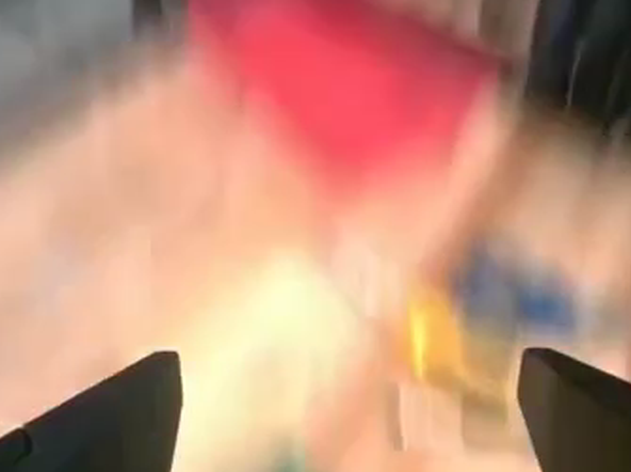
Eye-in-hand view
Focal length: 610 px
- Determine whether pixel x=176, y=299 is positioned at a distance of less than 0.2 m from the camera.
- no
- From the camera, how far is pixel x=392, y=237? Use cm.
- 50.7 cm
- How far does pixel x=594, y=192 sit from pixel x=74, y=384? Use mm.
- 496 mm
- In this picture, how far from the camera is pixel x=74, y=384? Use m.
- 0.375 m
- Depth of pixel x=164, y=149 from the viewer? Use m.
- 0.520 m
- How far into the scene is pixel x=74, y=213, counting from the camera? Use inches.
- 18.1 in
